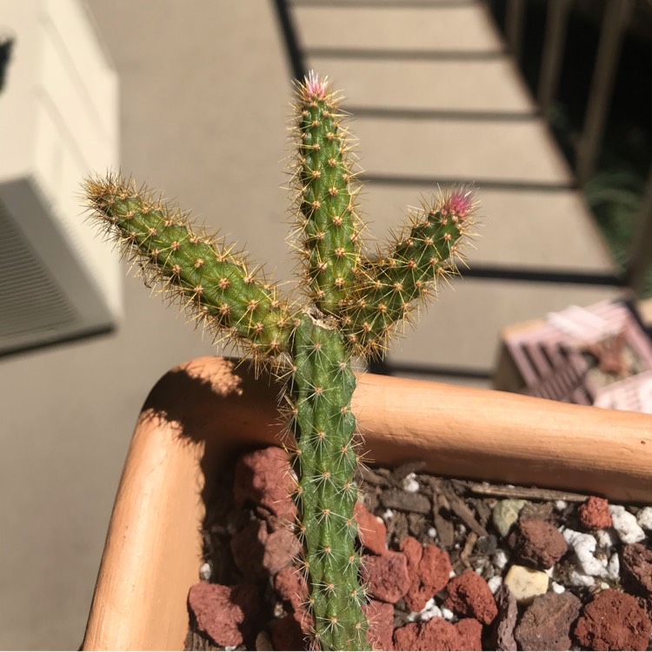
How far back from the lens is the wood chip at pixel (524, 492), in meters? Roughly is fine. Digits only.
0.37
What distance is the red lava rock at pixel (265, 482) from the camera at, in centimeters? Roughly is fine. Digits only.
37
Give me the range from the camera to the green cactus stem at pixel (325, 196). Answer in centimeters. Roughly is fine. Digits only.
32
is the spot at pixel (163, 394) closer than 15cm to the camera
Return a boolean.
False
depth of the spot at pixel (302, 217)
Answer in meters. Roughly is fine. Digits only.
0.33
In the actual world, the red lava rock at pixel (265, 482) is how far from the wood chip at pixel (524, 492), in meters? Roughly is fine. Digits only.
0.10
